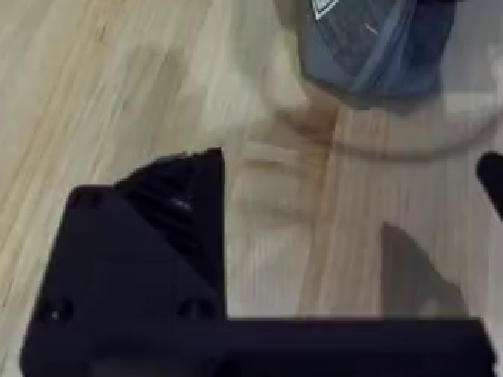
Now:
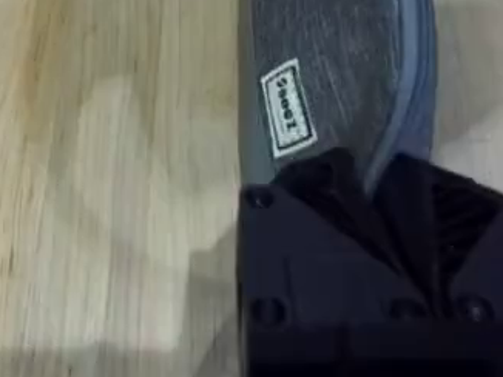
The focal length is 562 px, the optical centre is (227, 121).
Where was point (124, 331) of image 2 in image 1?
[166, 92]
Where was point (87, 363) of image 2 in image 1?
[137, 104]
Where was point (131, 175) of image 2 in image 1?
[196, 4]
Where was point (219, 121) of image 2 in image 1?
out of view
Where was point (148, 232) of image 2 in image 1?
[198, 40]
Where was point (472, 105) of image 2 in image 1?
[468, 21]
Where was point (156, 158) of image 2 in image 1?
out of view
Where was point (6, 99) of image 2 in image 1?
out of view
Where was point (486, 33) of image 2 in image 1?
out of view
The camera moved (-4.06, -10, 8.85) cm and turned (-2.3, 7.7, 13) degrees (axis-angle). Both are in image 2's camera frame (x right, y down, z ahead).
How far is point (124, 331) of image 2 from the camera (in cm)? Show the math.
Same point in image 1: (166, 92)
Lens distortion: small
Without the rotation = (166, 92) rotated by (2.3, -7.7, -13) degrees = (81, 92)
Disparity in y = 92 - 331 = -239 px
Pixels from centre = 92 - 121 = -29 px
Depth = (focal length · move down - pixels from centre · move ahead) / disparity = (562 · (-10) - (-29) · 8.85) / (-239) = (-5620 - (-256.65)) / (-239) = -5363.35 / (-239) = 22.4 cm
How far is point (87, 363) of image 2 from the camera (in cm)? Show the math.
Same point in image 1: (137, 104)
Lens distortion: small
Without the rotation = (137, 104) rotated by (2.3, -7.7, -13) degrees = (54, 111)
Disparity in y = 111 - 363 = -252 px
Pixels from centre = 111 - 121 = -10 px
Depth = (focal length · move down - pixels from centre · move ahead) / disparity = (562 · (-10) - (-10) · 8.85) / (-252) = (-5620 - (-88.5)) / (-252) = -5531.5 / (-252) = 22.0 cm
